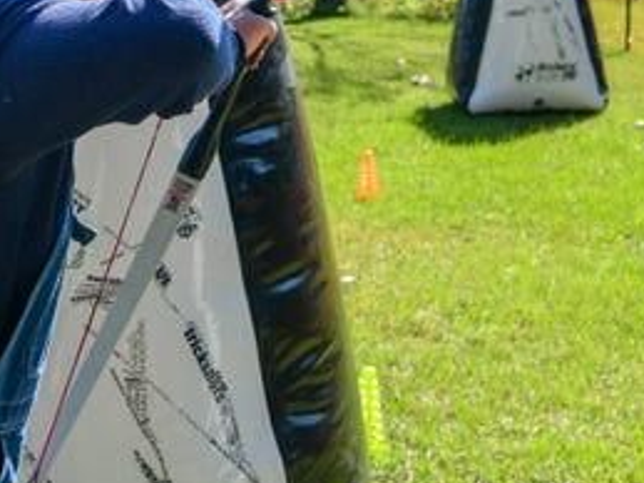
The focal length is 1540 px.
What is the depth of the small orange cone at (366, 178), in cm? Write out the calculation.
Opposite edges: (372, 149), (364, 201)
Real size ≈ 28.7 cm
Apparent size = √((372 − 364)² + (201 − 149)²) = 53 px
Depth = focal length × real size / apparent size = 1540 × 28.7 / 53 = 833.9 cm
